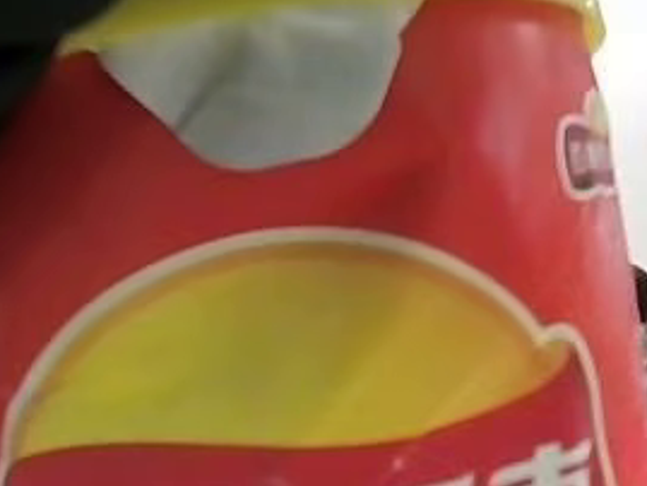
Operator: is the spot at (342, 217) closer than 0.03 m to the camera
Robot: nope
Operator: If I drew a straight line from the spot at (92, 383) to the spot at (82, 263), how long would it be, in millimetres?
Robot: 13 mm
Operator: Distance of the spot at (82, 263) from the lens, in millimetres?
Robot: 83 mm
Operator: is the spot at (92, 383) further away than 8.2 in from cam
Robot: nope
